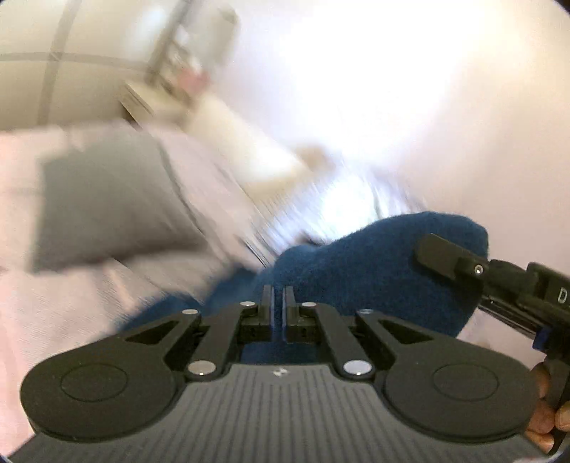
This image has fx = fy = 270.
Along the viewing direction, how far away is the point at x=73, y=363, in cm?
5.0 centimeters or so.
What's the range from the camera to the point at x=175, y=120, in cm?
Estimated at 117.1 centimeters.
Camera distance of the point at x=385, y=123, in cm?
Approximately 85.4 centimeters.
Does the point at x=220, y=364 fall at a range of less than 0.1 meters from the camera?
yep
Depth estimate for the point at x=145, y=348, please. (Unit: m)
The camera is 0.064 meters from the point at x=145, y=348.
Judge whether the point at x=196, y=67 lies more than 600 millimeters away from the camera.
yep
